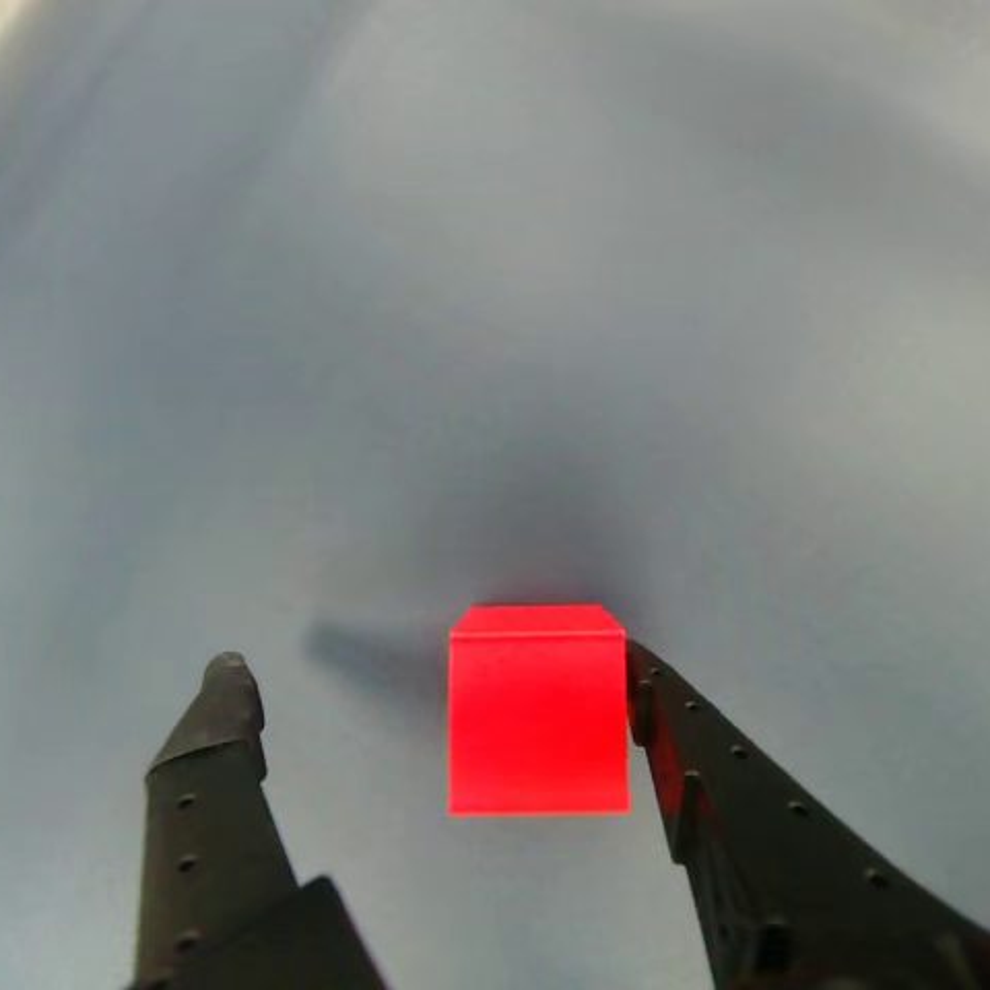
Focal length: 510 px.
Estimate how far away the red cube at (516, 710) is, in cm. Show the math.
Real size ≈ 3.6 cm
Edge pixels: (450, 712), (625, 708)
Apparent size = √((625 − 450)² + (712 − 708)²) = 175 px
Depth = focal length × real size / apparent size = 510 × 3.6 / 175 = 10.5 cm
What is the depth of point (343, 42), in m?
0.133
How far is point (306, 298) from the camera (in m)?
0.136
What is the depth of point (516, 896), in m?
0.134
